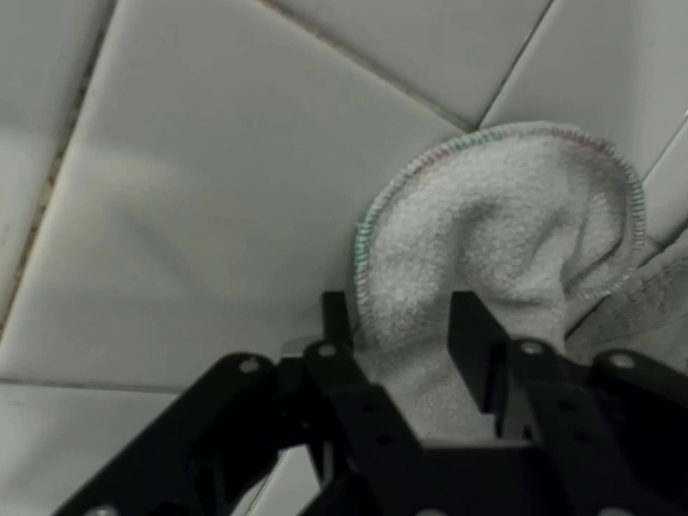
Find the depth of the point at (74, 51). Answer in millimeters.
104 mm
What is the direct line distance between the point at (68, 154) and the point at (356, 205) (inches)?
3.2 in
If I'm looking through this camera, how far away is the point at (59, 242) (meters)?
0.121 m
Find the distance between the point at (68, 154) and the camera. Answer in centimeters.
11.3 cm
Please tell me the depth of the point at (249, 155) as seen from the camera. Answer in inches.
5.3 in
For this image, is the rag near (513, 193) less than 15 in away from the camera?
yes
